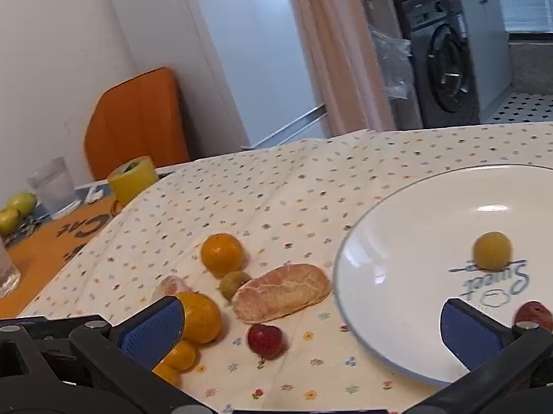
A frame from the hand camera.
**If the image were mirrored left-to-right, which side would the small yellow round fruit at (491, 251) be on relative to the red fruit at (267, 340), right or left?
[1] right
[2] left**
2

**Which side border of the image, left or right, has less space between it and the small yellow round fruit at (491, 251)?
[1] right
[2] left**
1

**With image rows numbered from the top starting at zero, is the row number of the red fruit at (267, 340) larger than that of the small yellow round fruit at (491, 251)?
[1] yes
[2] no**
1

